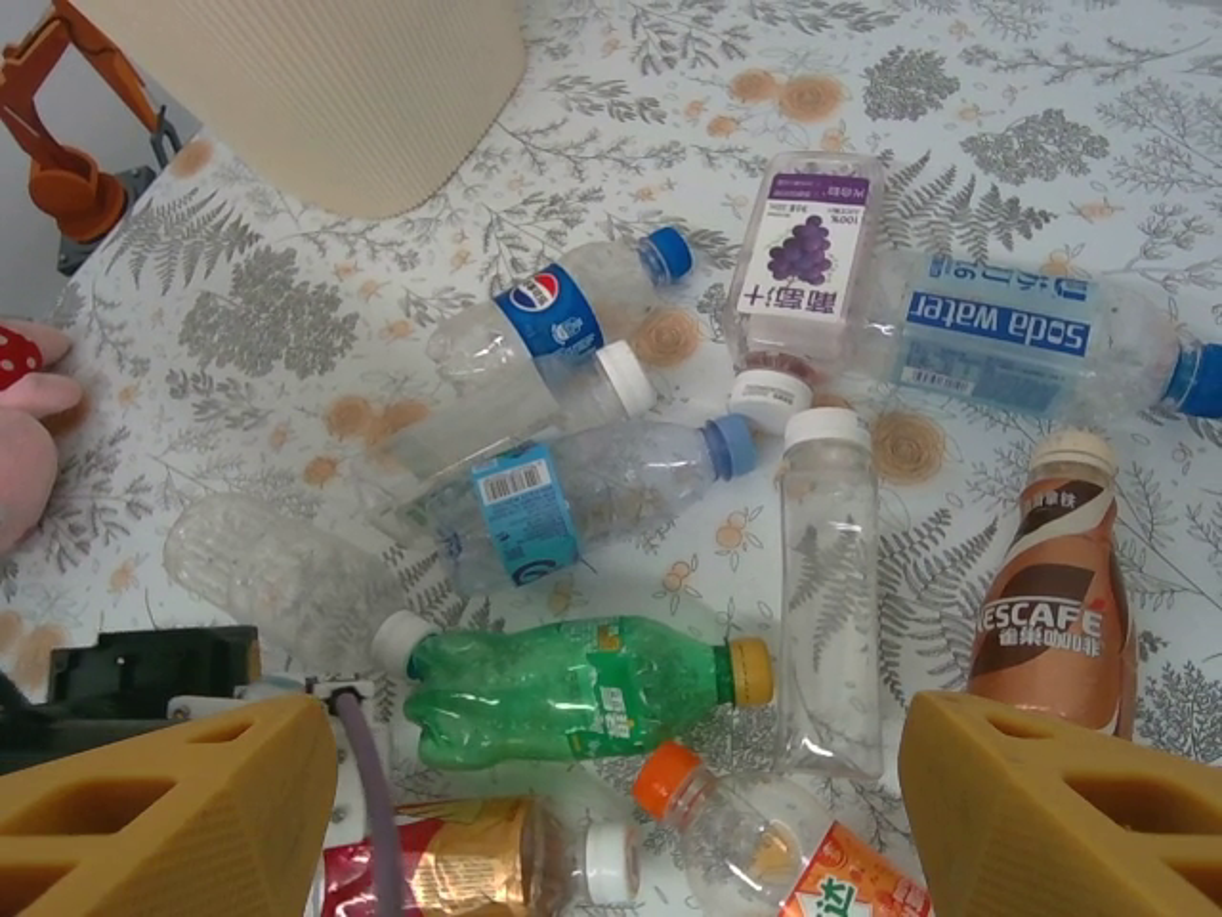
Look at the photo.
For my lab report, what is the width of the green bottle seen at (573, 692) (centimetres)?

5.8 cm

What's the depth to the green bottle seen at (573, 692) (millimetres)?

319 mm

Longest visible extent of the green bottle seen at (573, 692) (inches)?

6.4 in

